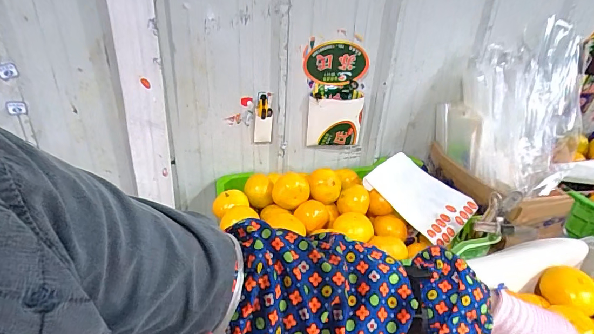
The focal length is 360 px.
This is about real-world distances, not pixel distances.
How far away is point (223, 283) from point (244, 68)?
0.451 meters

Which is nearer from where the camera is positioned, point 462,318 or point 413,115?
point 462,318

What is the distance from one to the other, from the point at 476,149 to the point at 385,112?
0.199m

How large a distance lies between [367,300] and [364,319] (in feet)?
0.050

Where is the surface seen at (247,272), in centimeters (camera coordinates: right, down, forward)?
(-4.1, 8.6, 29.7)

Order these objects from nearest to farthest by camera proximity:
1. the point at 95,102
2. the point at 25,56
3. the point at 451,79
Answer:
the point at 25,56 → the point at 95,102 → the point at 451,79

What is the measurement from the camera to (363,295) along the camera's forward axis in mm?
323

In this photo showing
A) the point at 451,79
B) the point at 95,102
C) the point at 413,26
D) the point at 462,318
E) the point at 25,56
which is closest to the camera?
the point at 462,318

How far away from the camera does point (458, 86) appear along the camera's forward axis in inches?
30.80

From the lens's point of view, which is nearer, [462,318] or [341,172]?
[462,318]

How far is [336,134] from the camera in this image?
0.783m

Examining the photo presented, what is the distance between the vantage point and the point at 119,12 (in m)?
0.530

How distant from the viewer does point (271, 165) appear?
815mm

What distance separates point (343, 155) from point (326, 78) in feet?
0.700

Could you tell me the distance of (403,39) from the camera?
692 mm

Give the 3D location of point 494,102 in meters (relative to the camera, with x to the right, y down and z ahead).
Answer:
(0.372, -0.121, 0.685)

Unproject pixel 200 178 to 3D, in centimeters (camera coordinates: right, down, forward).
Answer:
(-20.2, 2.3, 76.4)

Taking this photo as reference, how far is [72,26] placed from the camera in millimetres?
544

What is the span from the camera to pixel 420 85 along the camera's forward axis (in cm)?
77.4

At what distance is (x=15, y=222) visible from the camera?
0.525ft

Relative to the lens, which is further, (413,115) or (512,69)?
(413,115)

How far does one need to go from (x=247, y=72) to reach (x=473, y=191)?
1.684 feet

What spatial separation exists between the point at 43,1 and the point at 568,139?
0.918m
